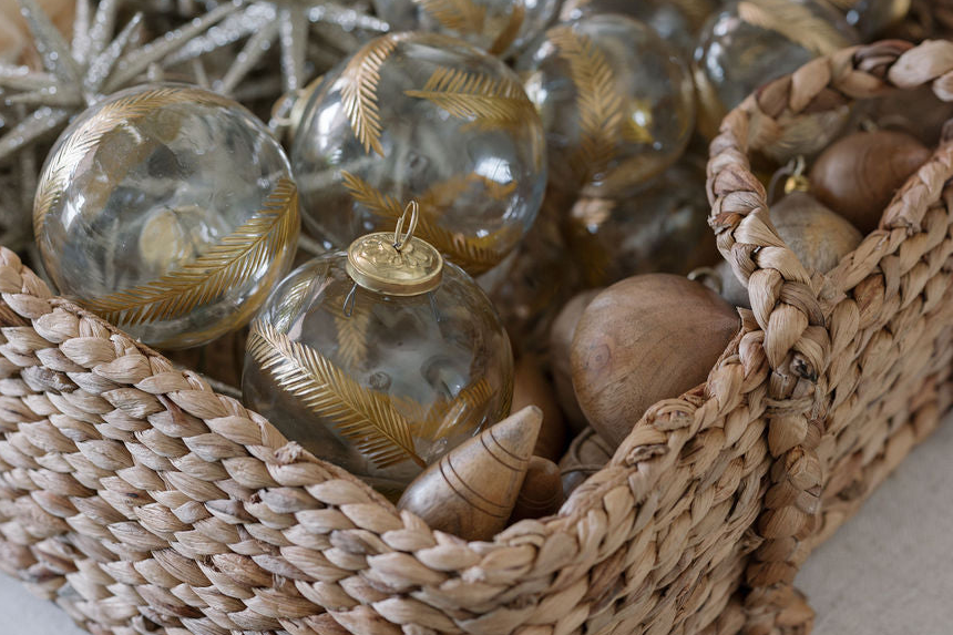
From the lens, the wooden acorn ornament at 646,346 is about 647mm away.
The surface at 392,448 appears at a camera distance of 631mm.
Relative to the camera, the surface at 941,178 sits at a depth of 685mm.
